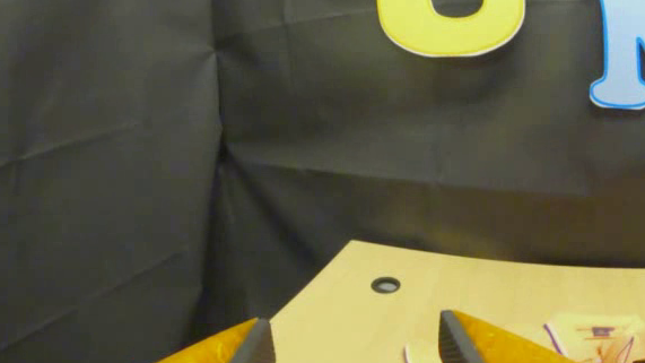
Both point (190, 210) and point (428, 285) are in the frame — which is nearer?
point (428, 285)

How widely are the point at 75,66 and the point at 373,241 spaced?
90.4cm

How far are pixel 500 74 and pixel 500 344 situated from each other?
2.284ft

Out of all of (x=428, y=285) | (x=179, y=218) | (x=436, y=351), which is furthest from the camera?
(x=179, y=218)

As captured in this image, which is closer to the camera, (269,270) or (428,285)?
(428,285)

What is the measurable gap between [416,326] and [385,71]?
619 millimetres

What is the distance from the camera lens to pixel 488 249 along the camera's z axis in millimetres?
756

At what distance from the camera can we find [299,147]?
3.204ft

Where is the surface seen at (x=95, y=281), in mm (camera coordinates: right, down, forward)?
(-570, 288, 744)

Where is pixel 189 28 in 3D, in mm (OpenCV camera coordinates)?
(-405, -501, 930)

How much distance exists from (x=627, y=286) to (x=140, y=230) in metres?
1.170

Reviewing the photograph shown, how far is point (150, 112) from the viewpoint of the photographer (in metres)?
0.865

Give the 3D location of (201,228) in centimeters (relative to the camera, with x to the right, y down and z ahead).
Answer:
(-36.0, 16.3, 102.6)

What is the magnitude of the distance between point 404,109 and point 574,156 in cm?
39.4

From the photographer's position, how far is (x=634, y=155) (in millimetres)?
524

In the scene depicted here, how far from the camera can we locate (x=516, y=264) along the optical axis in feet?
2.366

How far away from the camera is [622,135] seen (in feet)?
1.737

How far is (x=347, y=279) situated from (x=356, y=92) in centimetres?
49.6

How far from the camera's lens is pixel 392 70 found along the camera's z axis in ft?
2.552

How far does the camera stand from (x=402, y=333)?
577mm

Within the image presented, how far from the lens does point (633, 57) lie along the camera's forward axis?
1.551 feet

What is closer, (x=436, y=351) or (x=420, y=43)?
(x=436, y=351)

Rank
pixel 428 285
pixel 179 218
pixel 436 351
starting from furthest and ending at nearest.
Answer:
pixel 179 218
pixel 428 285
pixel 436 351
